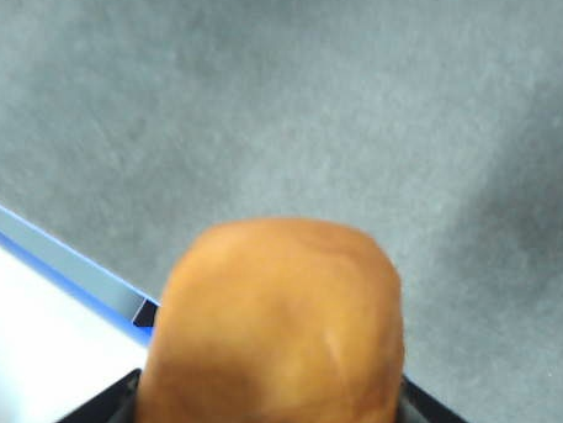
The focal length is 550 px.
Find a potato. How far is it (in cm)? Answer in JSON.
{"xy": [267, 400], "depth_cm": 9.5}
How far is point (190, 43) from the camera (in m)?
0.330
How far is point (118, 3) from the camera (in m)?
0.341
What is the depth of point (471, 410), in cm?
29.4
